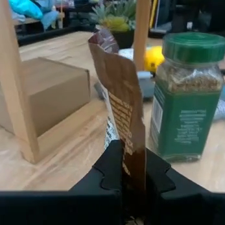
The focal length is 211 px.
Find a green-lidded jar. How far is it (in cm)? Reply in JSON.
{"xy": [186, 94], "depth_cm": 15.7}
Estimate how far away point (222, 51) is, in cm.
14.6
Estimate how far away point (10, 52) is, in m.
0.145
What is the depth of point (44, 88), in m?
0.222
